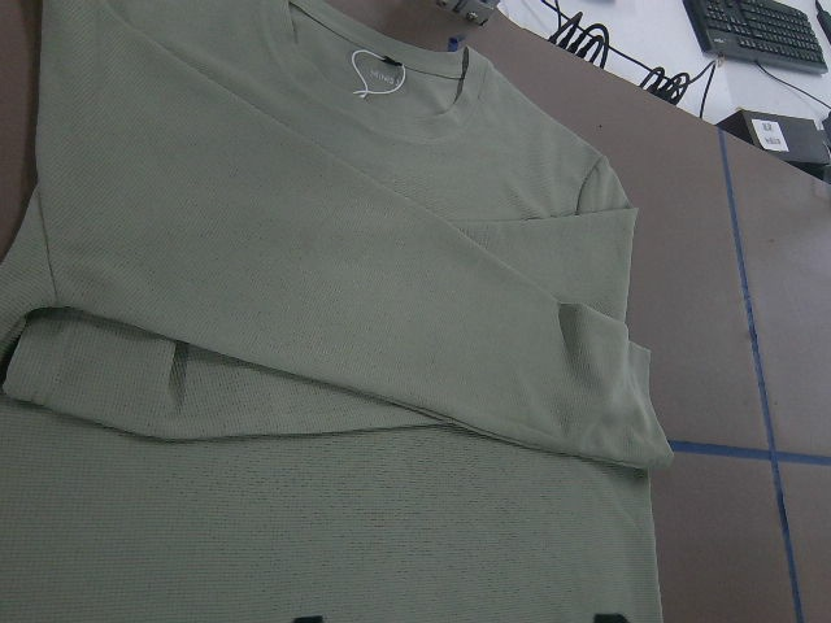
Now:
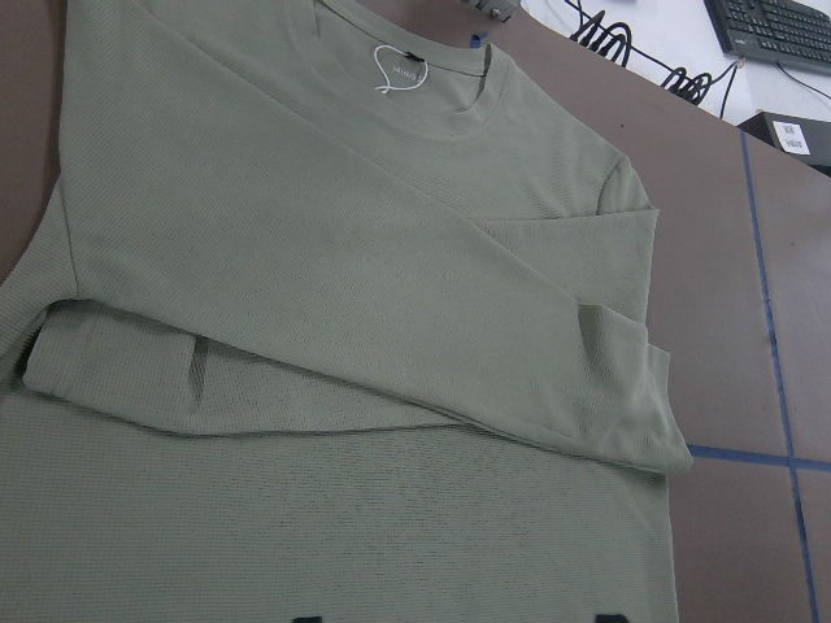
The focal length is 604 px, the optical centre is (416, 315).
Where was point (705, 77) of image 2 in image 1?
[683, 76]
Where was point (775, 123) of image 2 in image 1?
[754, 121]
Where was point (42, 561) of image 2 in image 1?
[24, 568]
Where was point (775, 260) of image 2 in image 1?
[754, 256]
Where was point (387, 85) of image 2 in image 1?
[365, 89]
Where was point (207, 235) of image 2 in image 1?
[186, 241]
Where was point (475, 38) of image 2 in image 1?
[453, 41]
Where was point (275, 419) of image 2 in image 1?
[257, 423]
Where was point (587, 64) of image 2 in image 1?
[565, 65]
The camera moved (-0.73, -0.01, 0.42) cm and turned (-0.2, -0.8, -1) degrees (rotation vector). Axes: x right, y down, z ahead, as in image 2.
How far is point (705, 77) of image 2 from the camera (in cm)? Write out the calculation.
Same point in image 1: (683, 76)
Lens distortion: small
Corrected for the turn = (683, 76) rotated by (0.2, 0.8, 1) degrees = (698, 77)
Shift in x = 698 − 705 = -7 px, too small to triangulate
Depth by eye ≈ 79.9 cm
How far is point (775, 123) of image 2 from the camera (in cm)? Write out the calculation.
Same point in image 1: (754, 121)
Lens distortion: small
Corrected for the turn = (754, 121) rotated by (0.2, 0.8, 1) degrees = (769, 123)
Shift in x = 769 − 775 = -6 px, too small to triangulate
Depth by eye ≈ 88.0 cm
